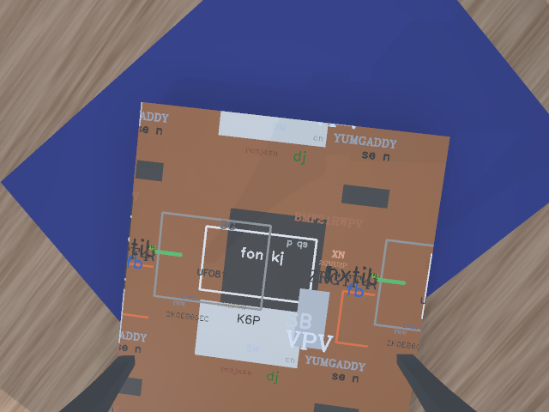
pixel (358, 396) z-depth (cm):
22
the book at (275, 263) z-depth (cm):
22
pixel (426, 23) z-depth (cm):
23
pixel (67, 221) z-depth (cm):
25
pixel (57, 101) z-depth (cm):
24
